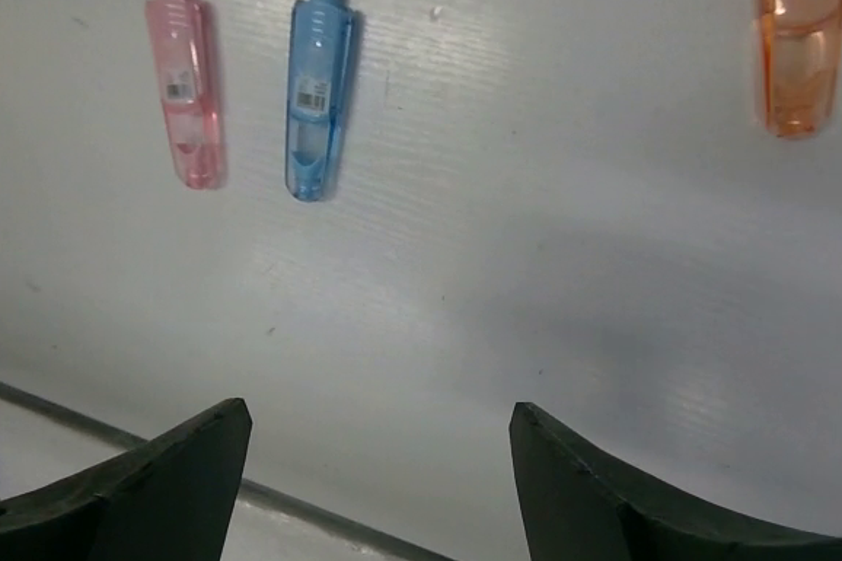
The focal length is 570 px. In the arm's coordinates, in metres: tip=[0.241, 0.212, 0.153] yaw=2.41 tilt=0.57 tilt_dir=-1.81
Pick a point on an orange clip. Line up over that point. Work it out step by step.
Orange clip: at (794, 61)
Going straight down, the gripper lands at: (474, 279)
Offset right in the picture ≈ 0.112 m
Offset up in the picture ≈ 0.091 m
Picture right, in the arm's axes = (cos(yaw), sin(yaw)) = (cos(2.41), sin(2.41)) = (-0.744, 0.668)
Picture up, in the arm's axes = (-sin(yaw), cos(yaw)) = (-0.668, -0.744)
Move = offset right · picture right + offset up · picture up = 0.112 · (-0.744, 0.668) + 0.091 · (-0.668, -0.744) = (-0.144, 0.007) m
Target = tip + move = (0.241, 0.212) + (-0.144, 0.007) = (0.097, 0.219) m
Length of the move = √((-0.144)² + 0.007²) = 0.144 m
Lined up to begin with (within 0.02 m)? 0.144 ≥ 0.02, so no
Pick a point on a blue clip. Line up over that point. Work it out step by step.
Blue clip: at (319, 95)
Going straight down, the gripper lands at: (474, 279)
Offset right in the picture ≈ -0.069 m
Offset up in the picture ≈ 0.081 m
Picture right, in the arm's axes = (cos(yaw), sin(yaw)) = (cos(2.41), sin(2.41)) = (-0.744, 0.668)
Picture up, in the arm's axes = (-sin(yaw), cos(yaw)) = (-0.668, -0.744)
Move = offset right · picture right + offset up · picture up = -0.069 · (-0.744, 0.668) + 0.081 · (-0.668, -0.744) = (-0.003, -0.106) m
Target = tip + move = (0.241, 0.212) + (-0.003, -0.106) = (0.238, 0.106) m
Length of the move = √((-0.003)² + (-0.106)²) = 0.106 m
Lined up to begin with (within 0.02 m)? 0.106 ≥ 0.02, so no
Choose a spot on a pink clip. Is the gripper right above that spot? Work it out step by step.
Pink clip: at (185, 91)
Going straight down, the gripper lands at: (474, 279)
Offset right in the picture ≈ -0.136 m
Offset up in the picture ≈ 0.084 m
Picture right, in the arm's axes = (cos(yaw), sin(yaw)) = (cos(2.41), sin(2.41)) = (-0.744, 0.668)
Picture up, in the arm's axes = (-sin(yaw), cos(yaw)) = (-0.668, -0.744)
Move = offset right · picture right + offset up · picture up = -0.136 · (-0.744, 0.668) + 0.084 · (-0.668, -0.744) = (0.045, -0.153) m
Target = tip + move = (0.241, 0.212) + (0.045, -0.153) = (0.286, 0.059) m
Length of the move = √(0.045² + (-0.153)²) = 0.159 m
Lined up (within 0.02 m)? 0.159 ≥ 0.02, so no
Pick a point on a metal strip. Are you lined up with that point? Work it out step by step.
Metal strip: at (357, 528)
Going straight down, the gripper lands at: (474, 279)
Offset right in the picture ≈ -0.066 m
Offset up in the picture ≈ -0.165 m
Picture right, in the arm's axes = (cos(yaw), sin(yaw)) = (cos(2.41), sin(2.41)) = (-0.744, 0.668)
Picture up, in the arm's axes = (-sin(yaw), cos(yaw)) = (-0.668, -0.744)
Move = offset right · picture right + offset up · picture up = -0.066 · (-0.744, 0.668) + (-0.165) · (-0.668, -0.744) = (0.159, 0.079) m
Target = tip + move = (0.241, 0.212) + (0.159, 0.079) = (0.400, 0.291) m
Length of the move = √(0.159² + 0.079²) = 0.178 m
Lined up (within 0.02 m)? 0.178 ≥ 0.02, so no
